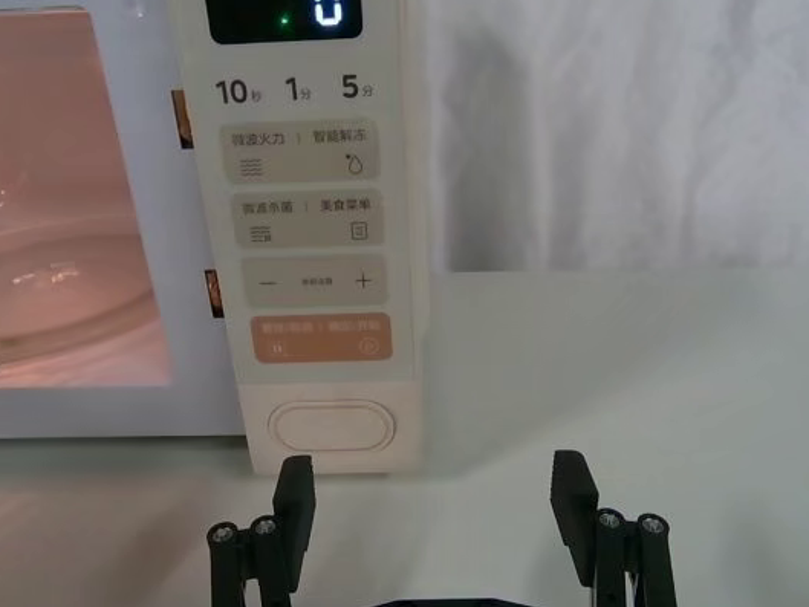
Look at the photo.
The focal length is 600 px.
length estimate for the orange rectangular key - 2.3 in
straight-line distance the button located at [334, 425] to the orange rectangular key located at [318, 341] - 1.8 in
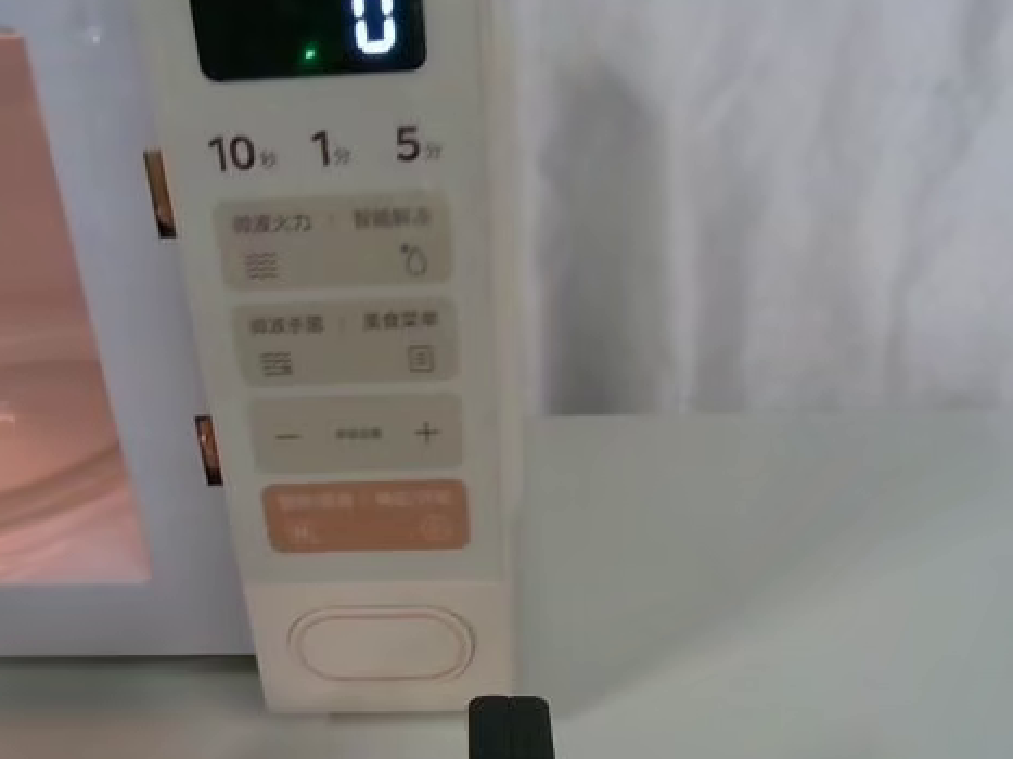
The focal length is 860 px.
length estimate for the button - 2.3 in
